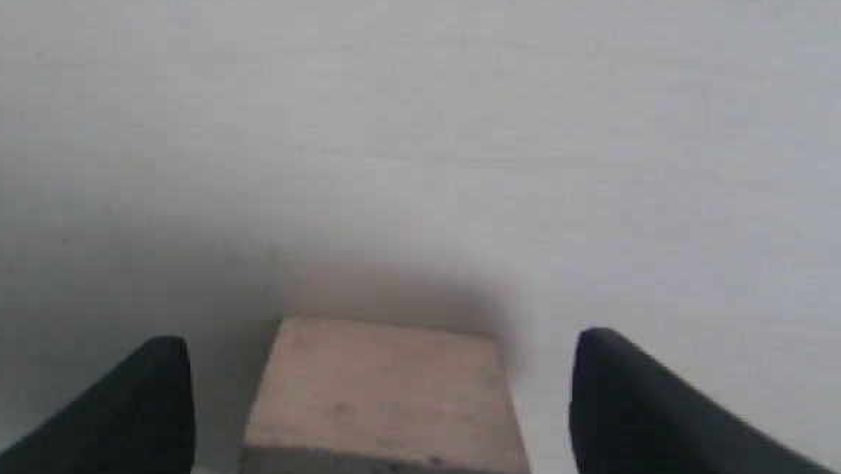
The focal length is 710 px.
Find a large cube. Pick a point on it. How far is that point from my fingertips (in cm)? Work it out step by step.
Where the fingertips would meet: pixel (383, 389), depth ≈ 12.0 cm
Large cube: pixel (384, 454), depth ≈ 9.8 cm
Ahead = object depth − fingertip depth = 9.8 − 12.0 = -2.2 cm
Right of the fingertips ≈ 0.0 cm
Down from the fingertips ≈ 0.2 cm
Straight-line distance = √(ahead² + right² + down²) = √((-2.2)² + 0.0² + 0.2²) = 2.2 cm
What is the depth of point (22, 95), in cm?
12.5
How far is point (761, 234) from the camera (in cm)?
12.9
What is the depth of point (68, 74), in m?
0.123
